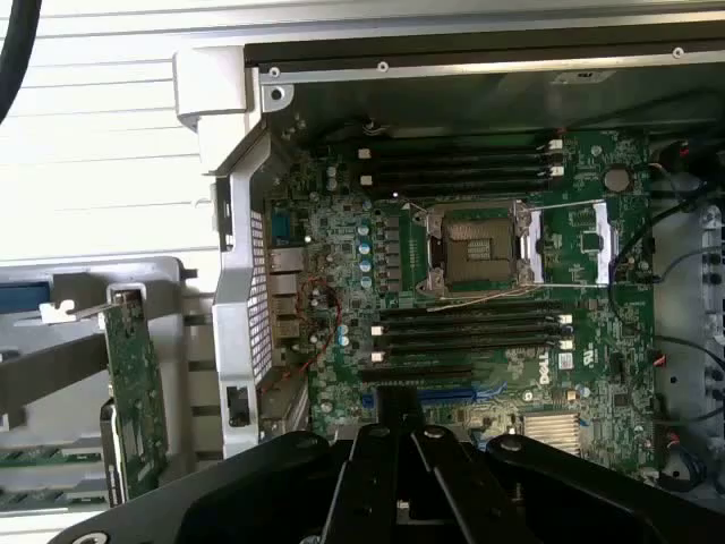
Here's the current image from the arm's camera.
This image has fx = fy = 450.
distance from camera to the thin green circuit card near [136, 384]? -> 32.5 centimeters
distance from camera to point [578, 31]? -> 20.2 centimeters
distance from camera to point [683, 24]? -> 20.8 centimeters
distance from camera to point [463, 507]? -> 7.6 centimeters
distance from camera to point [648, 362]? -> 36.6 centimeters
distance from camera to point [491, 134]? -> 35.3 centimeters
